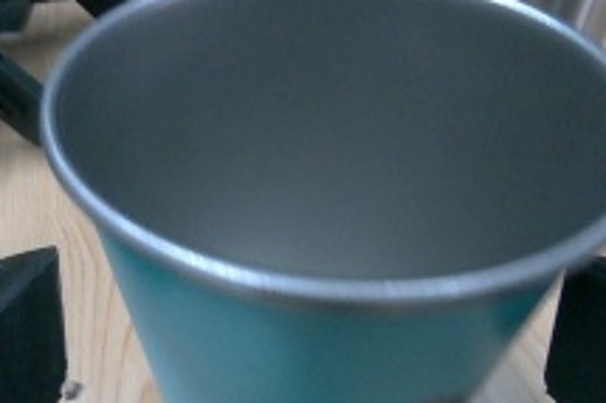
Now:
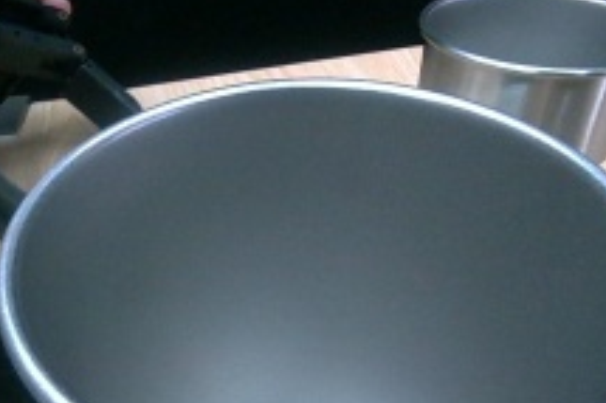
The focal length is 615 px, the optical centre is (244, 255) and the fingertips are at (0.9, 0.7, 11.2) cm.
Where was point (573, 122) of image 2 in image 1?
[566, 17]
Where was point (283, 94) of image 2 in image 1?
out of view
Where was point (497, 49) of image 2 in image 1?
out of view
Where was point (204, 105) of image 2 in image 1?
out of view
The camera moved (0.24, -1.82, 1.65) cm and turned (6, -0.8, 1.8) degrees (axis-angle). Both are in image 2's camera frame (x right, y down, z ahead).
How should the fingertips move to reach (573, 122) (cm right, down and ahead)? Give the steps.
Same point in image 1: (566, 17)
Lens distortion: small
Corrected for the turn = (566, 17) rotated by (-6, 0.8, -1.8) degrees = (559, 77)
Parallax in y = 77 − 122 = -45 px
Pixels from centre = 77 − 255 = -178 px
Depth = (focal length × move down − pixels from centre × move ahead) ÷ parallax = (615 × (-1.82) − (-178) × 1.65) ÷ (-45) = (-1119.3 − (-293.7)) ÷ (-45) = -825.6 ÷ (-45) = 18.3 cm
Right of the camera = (x − centre x) × depth ÷ focal length = (573 − 244) × 18.3 ÷ 615 = 9.8 cm
Down from the camera = (y − centre y) × depth ÷ focal length = (122 − 255) × 18.3 ÷ 615 = -4.0 cm
From the fingertips = (right, down, depth) − fingertips = (9.8, -4.0, 18.3) − (0.9, 0.7, 11.2) = (8.9, -4.7, 7.1) cm
Is that point where the fingertips would close? no
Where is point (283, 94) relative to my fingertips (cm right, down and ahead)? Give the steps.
Same point in image 1: out of view, so can't triangulate
Depth ≈ 11.2 cm
Right of the camera = (x − centre x) × depth ÷ focal length = (283 − 244) × 11.2 ÷ 615 = 0.7 cm
Down from the camera = (y − centre y) × depth ÷ focal length = (94 − 255) × 11.2 ÷ 615 = -2.9 cm
From the fingertips = (right, down, depth) − fingertips = (0.7, -2.9, 11.2) − (0.9, 0.7, 11.2) = (-0.2, -3.6, 0.0) cm
Is that point where the fingertips would close? no
